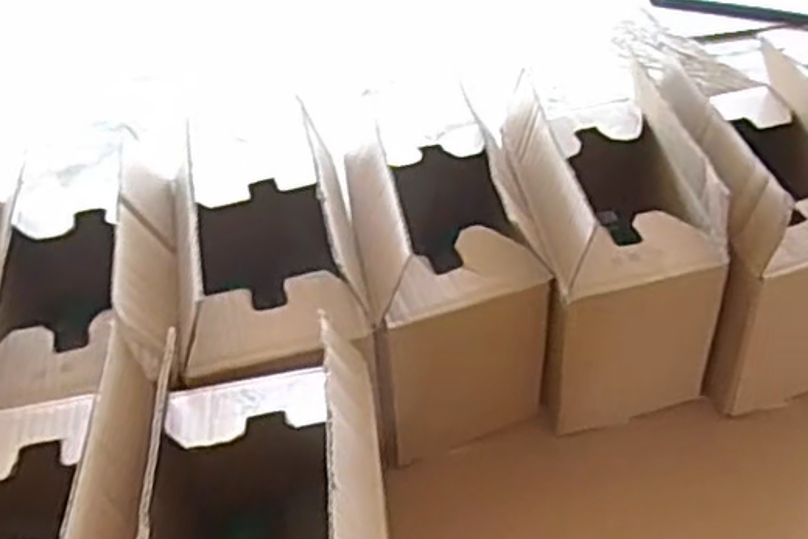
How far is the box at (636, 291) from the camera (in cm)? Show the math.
Opposite edges: (523, 75), (585, 431)
True size ≈ 30.4 cm
Apparent size = sqrt((585 - 523)^2 + (431 - 75)^2) = 361 px
Focal length ≈ 900 px
Distance = focal length * true size / apparent size = 900 * 30.4 / 361 = 75.8 cm
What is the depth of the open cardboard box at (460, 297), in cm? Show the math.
Opposite edges: (419, 88), (474, 440)
True size ≈ 29.0 cm
Apparent size = sqrt((474 - 419)^2 + (440 - 88)^2) = 356 px
Distance = focal length * true size / apparent size = 900 * 29.0 / 356 = 73.3 cm
